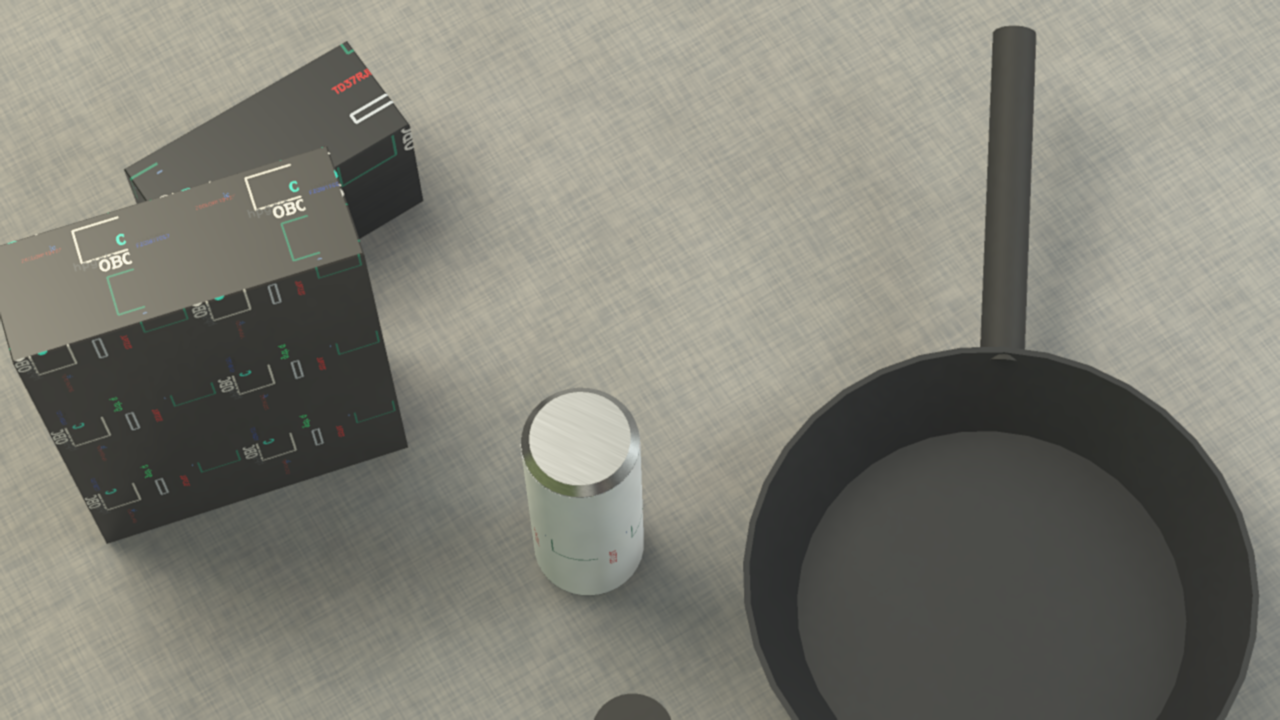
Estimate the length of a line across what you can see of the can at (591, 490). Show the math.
Actual size ≈ 5.1 cm
Endpoints: (527, 493), (641, 489)
Size in pixels = √((641 − 527)² + (493 − 489)²) = 114 px
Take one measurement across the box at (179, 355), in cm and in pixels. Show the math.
Actual size ≈ 15.4 cm
Endpoints: (32, 401), (373, 296)
Size in pixels = √((373 − 32)² + (401 − 296)²) = 357 px
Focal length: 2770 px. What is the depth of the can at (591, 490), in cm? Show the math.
Distance = focal length × actual size / size in pixels = 2770 × 5.1 / 114 = 123.9 cm
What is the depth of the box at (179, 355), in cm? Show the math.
Distance = focal length × actual size / size in pixels = 2770 × 15.4 / 357 = 119.5 cm
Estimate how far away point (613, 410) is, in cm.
123.5
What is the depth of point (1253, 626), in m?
1.28
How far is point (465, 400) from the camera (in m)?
1.39
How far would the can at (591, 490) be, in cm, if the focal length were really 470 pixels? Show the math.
Distance = focal length × actual size / size in pixels = 470 × 5.1 / 114 = 21.0 cm
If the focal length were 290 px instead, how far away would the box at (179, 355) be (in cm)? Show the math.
Distance = focal length × actual size / size in pixels = 290 × 15.4 / 357 = 12.5 cm
